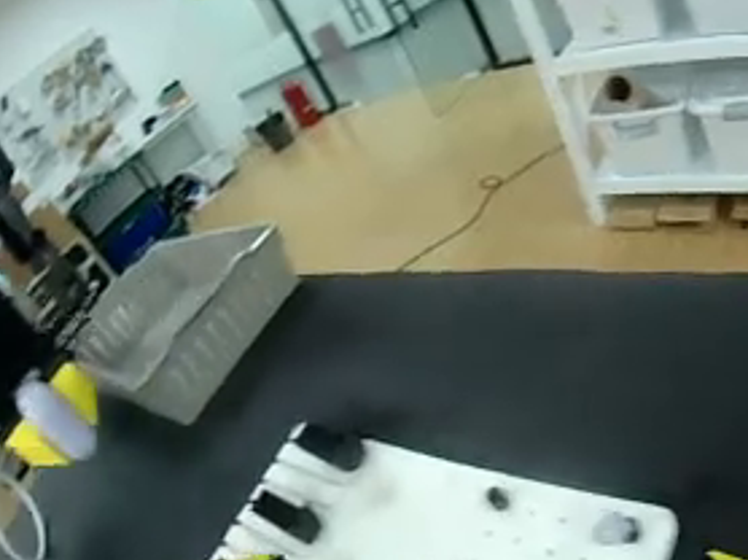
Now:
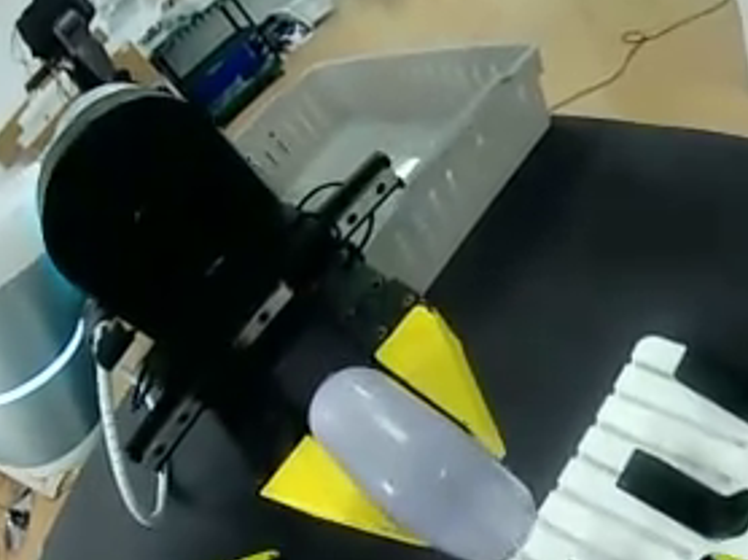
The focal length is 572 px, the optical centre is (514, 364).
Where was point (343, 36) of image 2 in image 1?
[242, 195]
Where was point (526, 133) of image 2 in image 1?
[264, 302]
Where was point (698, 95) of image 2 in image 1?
[543, 230]
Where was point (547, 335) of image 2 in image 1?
[255, 433]
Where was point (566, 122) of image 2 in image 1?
[307, 281]
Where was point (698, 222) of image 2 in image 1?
[358, 344]
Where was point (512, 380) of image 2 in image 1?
[231, 465]
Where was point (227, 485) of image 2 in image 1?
[77, 551]
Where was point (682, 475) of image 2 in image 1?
[282, 504]
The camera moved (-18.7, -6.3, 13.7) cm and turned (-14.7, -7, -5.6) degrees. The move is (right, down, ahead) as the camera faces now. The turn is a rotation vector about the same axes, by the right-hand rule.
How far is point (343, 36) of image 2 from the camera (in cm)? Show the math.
Same point in image 1: (242, 195)
Lens distortion: too large to triangulate
Depth by eye: about 314.4 cm
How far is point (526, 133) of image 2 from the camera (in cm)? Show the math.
Same point in image 1: (264, 302)
Lens distortion: too large to triangulate
Depth by eye: about 43.7 cm
